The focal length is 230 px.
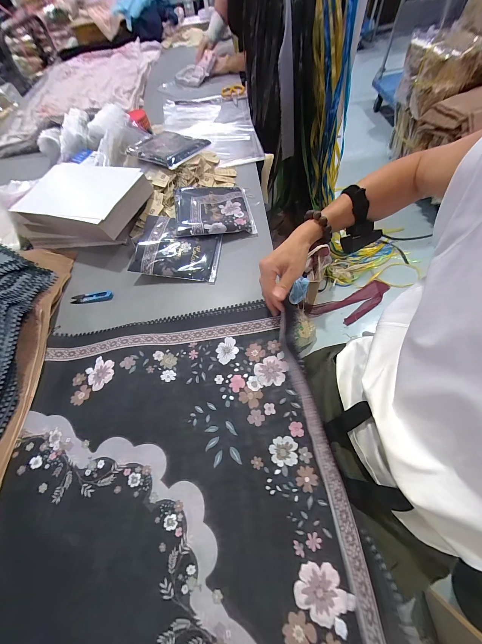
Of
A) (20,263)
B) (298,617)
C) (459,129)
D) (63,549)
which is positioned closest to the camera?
(298,617)

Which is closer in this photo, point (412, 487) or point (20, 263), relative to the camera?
point (412, 487)

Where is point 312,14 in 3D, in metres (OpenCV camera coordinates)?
(0.226, -0.975, 0.741)

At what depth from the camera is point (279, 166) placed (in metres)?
0.983

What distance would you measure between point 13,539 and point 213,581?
28.6 centimetres

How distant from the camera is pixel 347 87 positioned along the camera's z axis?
0.875m

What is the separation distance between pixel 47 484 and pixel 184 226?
546 millimetres

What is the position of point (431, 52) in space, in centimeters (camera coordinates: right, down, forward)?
(100.6, -141.6, 122.8)

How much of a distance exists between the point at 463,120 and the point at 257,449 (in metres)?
1.639

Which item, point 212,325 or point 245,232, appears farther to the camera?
point 245,232

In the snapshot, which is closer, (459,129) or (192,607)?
(192,607)

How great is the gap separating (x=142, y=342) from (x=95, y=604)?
34.9cm

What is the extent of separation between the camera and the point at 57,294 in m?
0.551

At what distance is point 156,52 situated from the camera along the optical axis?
1.237 meters

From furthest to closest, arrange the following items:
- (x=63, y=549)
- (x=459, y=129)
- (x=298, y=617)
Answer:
1. (x=459, y=129)
2. (x=63, y=549)
3. (x=298, y=617)

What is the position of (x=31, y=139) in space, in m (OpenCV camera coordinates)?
(-0.808, -0.701, 0.898)

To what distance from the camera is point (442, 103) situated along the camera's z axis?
1191mm

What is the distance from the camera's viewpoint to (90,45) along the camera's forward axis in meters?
1.342

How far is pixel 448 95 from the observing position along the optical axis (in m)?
1.190

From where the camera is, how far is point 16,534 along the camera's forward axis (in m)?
0.327

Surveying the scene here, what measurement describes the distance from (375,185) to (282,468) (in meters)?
0.473

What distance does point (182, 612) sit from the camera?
0.278 m

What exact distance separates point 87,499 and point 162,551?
0.415 ft
